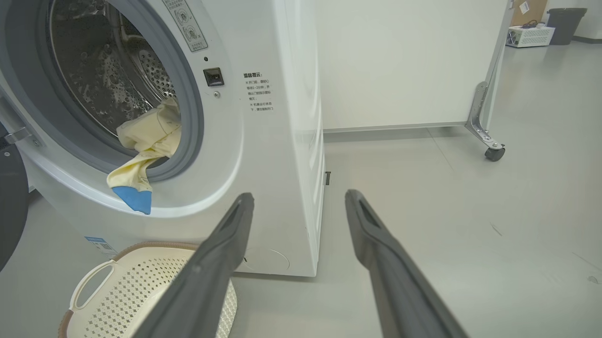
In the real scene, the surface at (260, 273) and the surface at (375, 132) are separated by 0.77 meters, point to point.
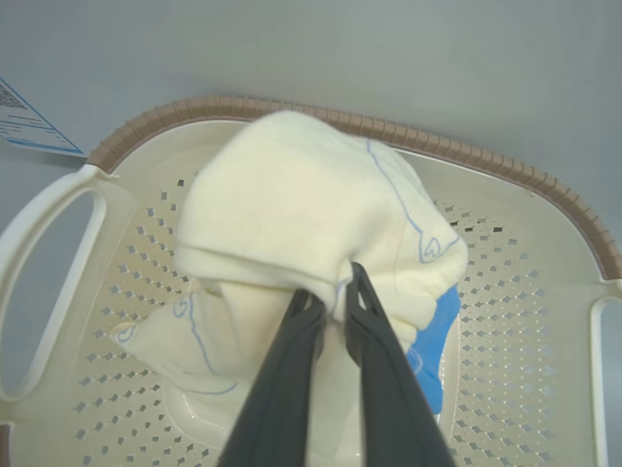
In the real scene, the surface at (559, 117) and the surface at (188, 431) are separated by 0.31 meters, point to point.
